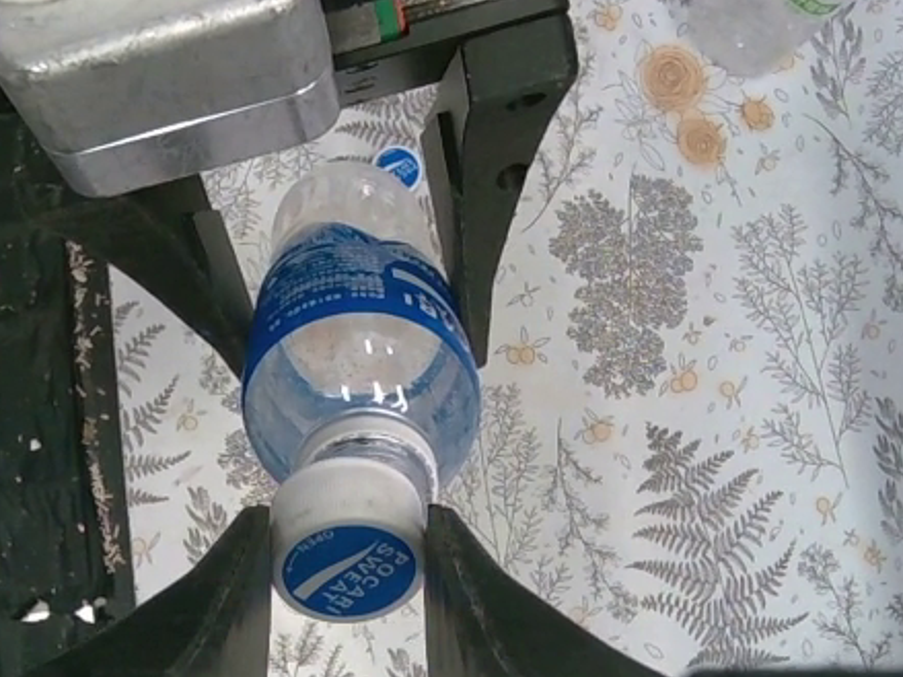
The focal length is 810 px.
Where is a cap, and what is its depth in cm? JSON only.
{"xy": [348, 513], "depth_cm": 14.1}
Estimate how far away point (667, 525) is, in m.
0.46
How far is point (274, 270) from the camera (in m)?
0.23
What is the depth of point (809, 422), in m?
0.47
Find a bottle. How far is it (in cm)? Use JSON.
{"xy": [363, 377], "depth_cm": 18.7}
